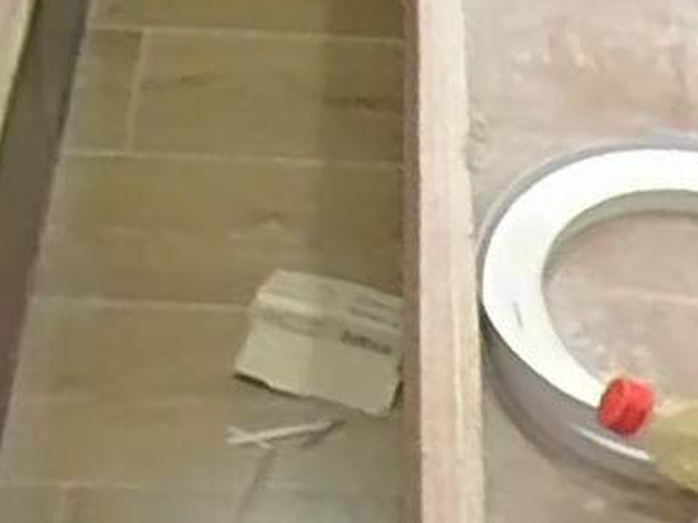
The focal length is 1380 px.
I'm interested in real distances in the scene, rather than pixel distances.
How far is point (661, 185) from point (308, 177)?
1.931 feet

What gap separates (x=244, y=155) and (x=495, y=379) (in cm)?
71.5

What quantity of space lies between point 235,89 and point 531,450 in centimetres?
83.4

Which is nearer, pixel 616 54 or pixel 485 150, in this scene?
pixel 485 150

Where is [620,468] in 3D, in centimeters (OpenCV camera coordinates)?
(15.6, 11.9, 78.1)

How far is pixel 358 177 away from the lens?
147.5cm

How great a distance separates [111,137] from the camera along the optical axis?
57.01 inches

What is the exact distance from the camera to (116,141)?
4.755 feet

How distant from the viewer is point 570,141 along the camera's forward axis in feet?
3.180

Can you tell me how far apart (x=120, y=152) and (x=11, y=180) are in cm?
17.0

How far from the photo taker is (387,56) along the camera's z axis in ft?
5.429

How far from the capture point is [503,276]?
2.836ft

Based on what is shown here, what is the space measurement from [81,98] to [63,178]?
11.8cm

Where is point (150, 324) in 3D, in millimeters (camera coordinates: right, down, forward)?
(-186, 59, 1297)

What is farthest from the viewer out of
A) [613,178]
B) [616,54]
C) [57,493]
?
[57,493]

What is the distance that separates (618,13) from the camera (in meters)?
1.103

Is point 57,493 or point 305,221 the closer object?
point 57,493

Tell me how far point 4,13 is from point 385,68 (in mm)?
456

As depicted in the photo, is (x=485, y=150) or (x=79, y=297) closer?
(x=485, y=150)

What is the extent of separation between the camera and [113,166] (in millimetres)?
1423

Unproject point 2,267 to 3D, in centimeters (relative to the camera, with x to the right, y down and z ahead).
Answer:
(-31.3, 0.6, 126.2)

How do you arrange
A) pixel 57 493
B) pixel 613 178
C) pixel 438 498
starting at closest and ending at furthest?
pixel 438 498 → pixel 613 178 → pixel 57 493

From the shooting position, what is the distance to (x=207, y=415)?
4.050 ft
